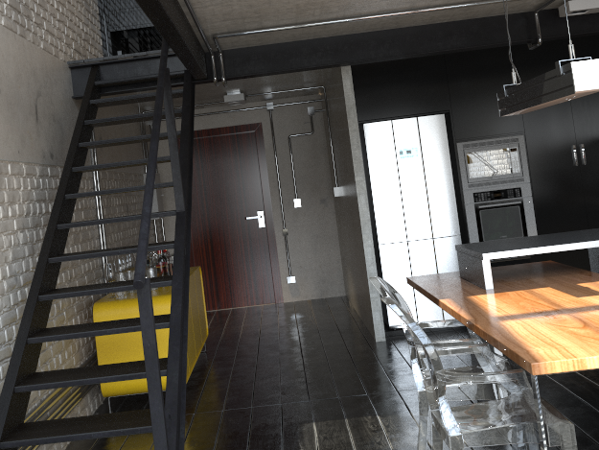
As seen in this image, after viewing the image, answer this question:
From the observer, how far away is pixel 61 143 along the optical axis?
226 inches

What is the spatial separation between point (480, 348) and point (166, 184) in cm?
208

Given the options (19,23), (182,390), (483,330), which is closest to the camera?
(483,330)

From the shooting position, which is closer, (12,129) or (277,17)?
(12,129)

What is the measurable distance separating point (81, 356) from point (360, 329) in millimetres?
3099

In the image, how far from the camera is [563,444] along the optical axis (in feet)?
10.3

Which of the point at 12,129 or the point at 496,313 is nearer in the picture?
the point at 496,313

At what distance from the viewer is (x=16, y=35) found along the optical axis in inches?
193

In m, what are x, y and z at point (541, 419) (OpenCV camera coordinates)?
(0.81, 0.65, 2.99)

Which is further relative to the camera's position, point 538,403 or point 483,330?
point 483,330

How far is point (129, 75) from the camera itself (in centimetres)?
625

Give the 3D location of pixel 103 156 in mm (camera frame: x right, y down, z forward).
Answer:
(-1679, -577, 7138)

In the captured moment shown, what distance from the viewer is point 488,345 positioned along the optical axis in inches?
141

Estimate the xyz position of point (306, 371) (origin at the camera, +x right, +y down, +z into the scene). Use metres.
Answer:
(0.04, 1.10, 6.56)

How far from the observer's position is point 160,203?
9556 mm

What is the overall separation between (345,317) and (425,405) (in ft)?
16.7

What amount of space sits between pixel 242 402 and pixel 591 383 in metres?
2.21

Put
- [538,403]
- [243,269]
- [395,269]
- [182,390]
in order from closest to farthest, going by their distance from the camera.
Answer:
[538,403], [182,390], [395,269], [243,269]

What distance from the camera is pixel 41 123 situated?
5.28 metres

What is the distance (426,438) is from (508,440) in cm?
67

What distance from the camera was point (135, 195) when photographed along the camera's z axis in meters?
8.68

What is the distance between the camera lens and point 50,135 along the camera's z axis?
546 cm

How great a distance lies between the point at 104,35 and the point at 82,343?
10.4 ft
